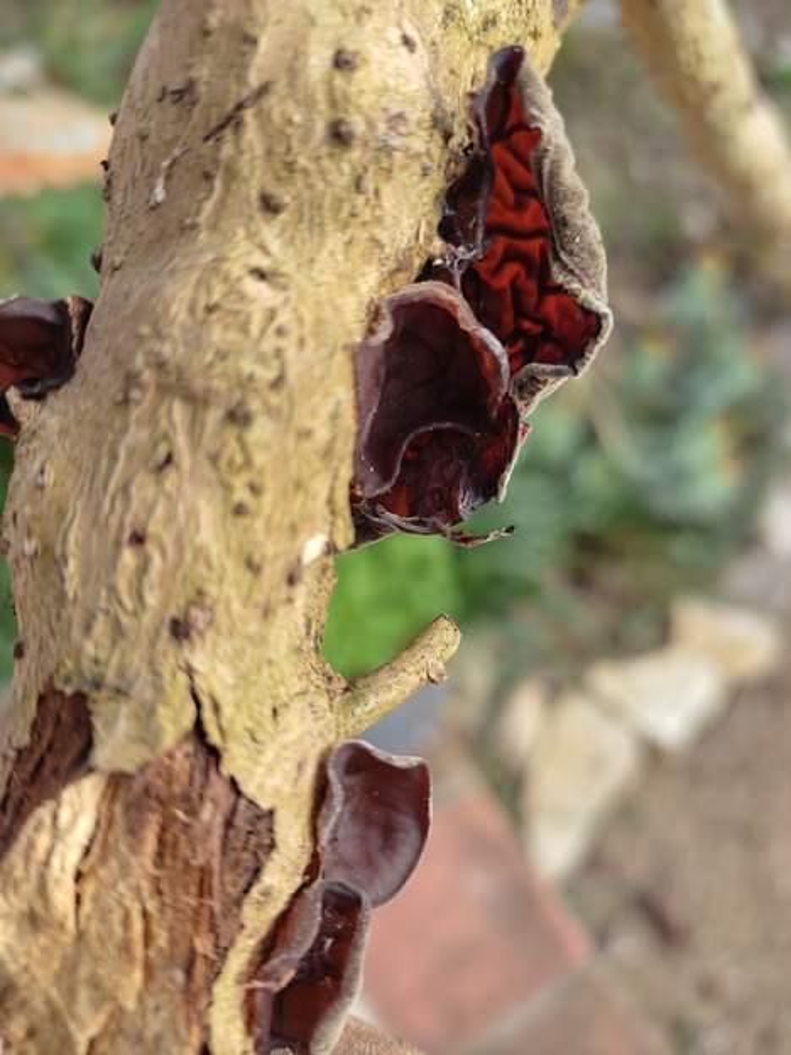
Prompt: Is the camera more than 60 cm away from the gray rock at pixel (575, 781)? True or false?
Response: True.

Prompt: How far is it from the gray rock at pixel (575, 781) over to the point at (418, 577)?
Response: Approx. 25 cm.

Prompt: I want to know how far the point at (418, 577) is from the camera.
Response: Approx. 109 cm.

